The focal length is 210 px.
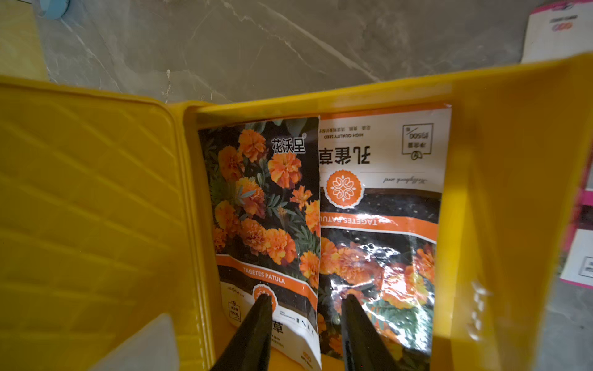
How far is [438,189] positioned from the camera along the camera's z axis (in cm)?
11.4

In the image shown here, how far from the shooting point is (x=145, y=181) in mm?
77

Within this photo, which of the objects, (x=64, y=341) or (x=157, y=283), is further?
(x=157, y=283)

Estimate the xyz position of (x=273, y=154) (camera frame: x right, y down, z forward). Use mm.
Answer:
(-18, -20, 138)

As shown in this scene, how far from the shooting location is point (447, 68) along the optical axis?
166 mm

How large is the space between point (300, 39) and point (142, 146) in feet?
0.625

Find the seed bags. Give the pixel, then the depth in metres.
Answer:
(266, 209), 0.151 metres

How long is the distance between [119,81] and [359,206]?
42.9 centimetres

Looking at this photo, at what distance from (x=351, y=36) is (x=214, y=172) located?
6.56 inches

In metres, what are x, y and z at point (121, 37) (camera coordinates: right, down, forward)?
(-0.274, -0.210, 0.316)

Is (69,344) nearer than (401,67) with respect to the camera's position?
Yes

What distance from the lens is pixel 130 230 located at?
0.242ft

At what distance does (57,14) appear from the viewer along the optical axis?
1.173ft

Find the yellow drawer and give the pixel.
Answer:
(500,192)

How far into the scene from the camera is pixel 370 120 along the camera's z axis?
12.1 centimetres

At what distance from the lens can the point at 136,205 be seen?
7.5 centimetres

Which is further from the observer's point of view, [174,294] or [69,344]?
[174,294]

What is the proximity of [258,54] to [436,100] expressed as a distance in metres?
0.197

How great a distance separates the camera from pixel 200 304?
10.4 cm
